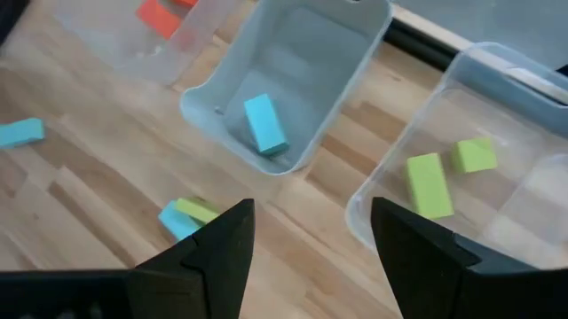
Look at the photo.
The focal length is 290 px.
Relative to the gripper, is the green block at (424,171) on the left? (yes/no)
No
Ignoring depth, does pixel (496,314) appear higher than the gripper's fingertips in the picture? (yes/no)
No
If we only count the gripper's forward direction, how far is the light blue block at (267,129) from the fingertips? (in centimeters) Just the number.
21.1
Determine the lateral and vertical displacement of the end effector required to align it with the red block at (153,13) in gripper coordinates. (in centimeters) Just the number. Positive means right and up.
-18.5, 10.3
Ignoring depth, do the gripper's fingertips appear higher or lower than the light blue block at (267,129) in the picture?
Lower
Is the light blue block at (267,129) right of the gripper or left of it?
left
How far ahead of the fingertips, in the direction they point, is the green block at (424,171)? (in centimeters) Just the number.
16.0
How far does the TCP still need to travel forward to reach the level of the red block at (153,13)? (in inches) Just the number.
12.2
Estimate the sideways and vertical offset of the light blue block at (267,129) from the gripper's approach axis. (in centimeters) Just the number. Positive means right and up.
-3.5, -2.4
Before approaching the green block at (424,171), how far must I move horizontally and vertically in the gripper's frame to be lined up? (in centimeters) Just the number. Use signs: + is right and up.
11.9, -5.1
